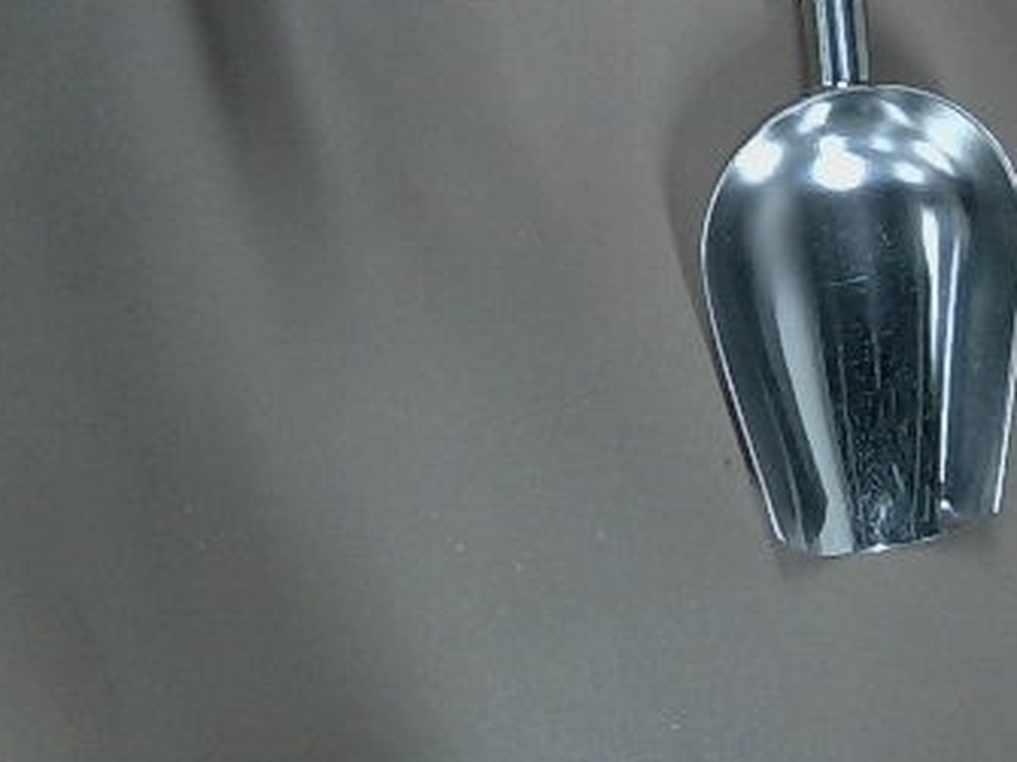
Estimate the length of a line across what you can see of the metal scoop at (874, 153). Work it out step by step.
True size ≈ 7.7 cm
Edge pixels: (739, 153), (1003, 153)
Size in pixels = 1003 - 739 = 264 px
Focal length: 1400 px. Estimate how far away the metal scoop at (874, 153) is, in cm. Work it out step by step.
Depth = focal length × true size / size in pixels = 1400 × 7.7 / 264 = 40.8 cm
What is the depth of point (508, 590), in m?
0.432
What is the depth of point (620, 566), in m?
0.436
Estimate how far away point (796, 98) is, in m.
0.402
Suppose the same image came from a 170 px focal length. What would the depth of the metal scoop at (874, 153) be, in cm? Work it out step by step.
Depth = focal length × true size / size in pixels = 170 × 7.7 / 264 = 5.0 cm
